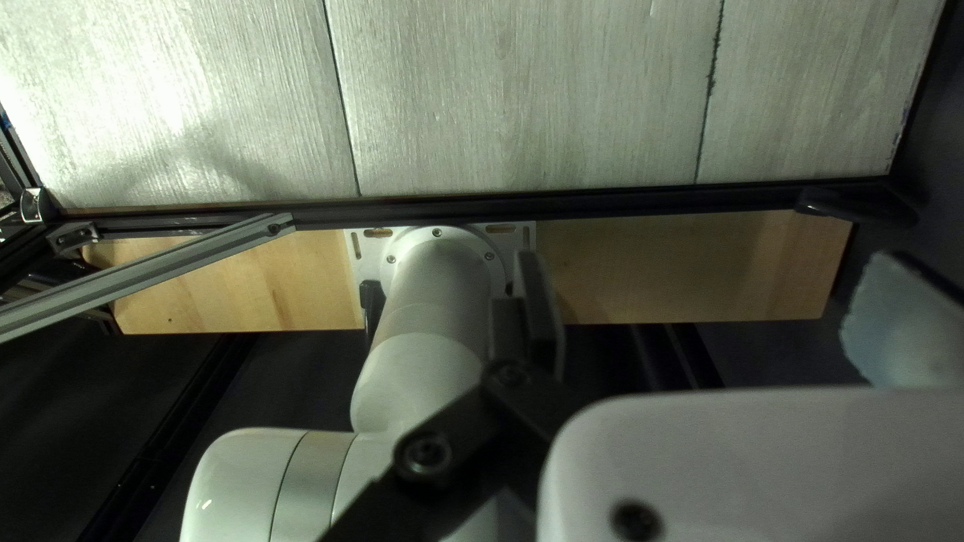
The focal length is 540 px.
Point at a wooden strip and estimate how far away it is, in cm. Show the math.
Location: (818, 57)
Edges: (712, 91), (914, 91)
Size in the image = 914 - 712 = 202 px
Physical size ~ 15.6 cm
Distance = focal length * physical size / size in the image = 540 * 15.6 / 202 = 41.7 cm
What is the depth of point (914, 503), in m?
0.066
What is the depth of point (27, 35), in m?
0.450
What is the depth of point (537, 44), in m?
0.424
